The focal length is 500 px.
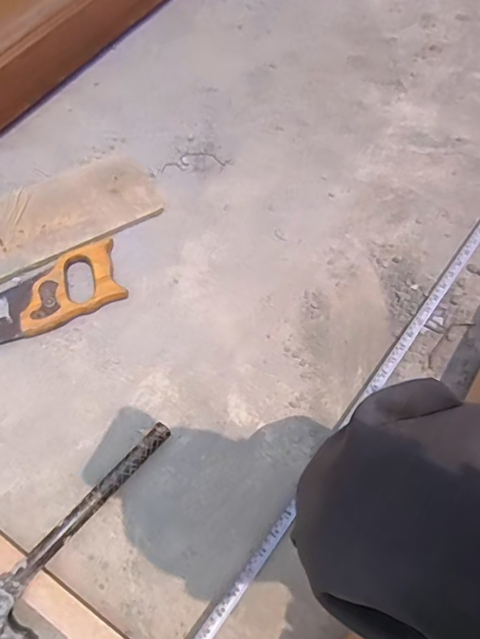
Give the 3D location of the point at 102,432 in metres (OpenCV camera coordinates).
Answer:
(-0.174, 0.144, 0.609)

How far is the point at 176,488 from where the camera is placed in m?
0.581

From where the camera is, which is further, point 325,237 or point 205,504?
point 325,237

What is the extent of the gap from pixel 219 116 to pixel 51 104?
0.293 meters

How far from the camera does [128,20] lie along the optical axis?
0.997 meters

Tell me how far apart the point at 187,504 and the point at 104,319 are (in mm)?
275

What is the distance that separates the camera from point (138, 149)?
2.783ft

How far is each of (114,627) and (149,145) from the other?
715 millimetres

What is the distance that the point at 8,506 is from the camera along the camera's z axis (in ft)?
1.806

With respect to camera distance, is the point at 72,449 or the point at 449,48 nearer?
the point at 72,449

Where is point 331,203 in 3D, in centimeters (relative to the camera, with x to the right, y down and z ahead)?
(14.0, -18.2, 83.5)

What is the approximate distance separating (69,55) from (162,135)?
23.0 cm

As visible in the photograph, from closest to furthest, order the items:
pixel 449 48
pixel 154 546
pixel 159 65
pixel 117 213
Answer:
pixel 154 546 < pixel 117 213 < pixel 159 65 < pixel 449 48

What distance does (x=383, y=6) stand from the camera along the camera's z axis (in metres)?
1.117

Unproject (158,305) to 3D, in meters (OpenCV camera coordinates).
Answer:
(-0.118, -0.018, 0.704)

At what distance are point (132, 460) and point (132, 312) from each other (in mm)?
220

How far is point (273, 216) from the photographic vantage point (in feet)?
2.656

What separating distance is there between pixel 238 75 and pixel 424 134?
0.347 meters

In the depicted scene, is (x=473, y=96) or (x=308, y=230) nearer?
(x=308, y=230)

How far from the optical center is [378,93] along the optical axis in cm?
97.6

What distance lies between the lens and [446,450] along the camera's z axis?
321 millimetres

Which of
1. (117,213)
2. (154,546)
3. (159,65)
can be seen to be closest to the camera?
(154,546)

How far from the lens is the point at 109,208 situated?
2.501ft
